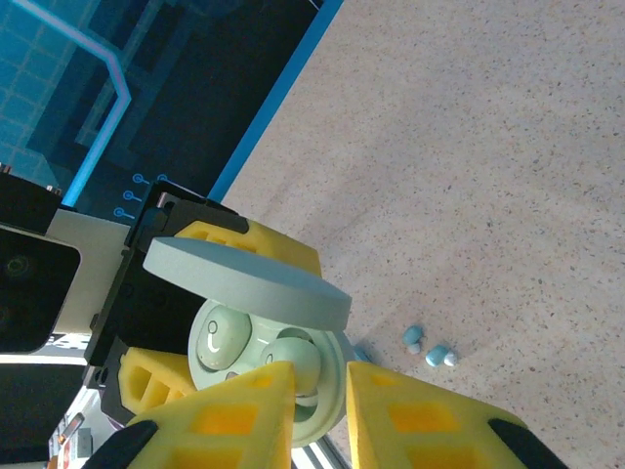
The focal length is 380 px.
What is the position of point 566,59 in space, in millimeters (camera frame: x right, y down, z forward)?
(253, -179, 378)

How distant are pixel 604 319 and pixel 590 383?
0.05 m

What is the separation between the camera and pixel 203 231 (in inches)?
5.56

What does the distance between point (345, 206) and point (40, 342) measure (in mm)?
397

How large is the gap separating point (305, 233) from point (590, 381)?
0.36 metres

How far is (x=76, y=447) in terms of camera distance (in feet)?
2.25

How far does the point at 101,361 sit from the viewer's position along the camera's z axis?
154mm

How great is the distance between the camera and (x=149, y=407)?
0.13 meters

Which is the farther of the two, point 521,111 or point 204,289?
point 521,111

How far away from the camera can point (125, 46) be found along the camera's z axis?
1.954ft

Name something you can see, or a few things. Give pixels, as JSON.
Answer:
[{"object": "bud", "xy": [293, 360]}]

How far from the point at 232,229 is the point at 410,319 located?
0.30 meters

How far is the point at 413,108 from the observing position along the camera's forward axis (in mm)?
487

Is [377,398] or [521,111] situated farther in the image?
[521,111]

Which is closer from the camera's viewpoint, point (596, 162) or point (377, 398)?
point (377, 398)

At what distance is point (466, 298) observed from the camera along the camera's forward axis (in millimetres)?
367

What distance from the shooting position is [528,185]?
0.36 meters

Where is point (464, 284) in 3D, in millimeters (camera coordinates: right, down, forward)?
(147, 45, 372)
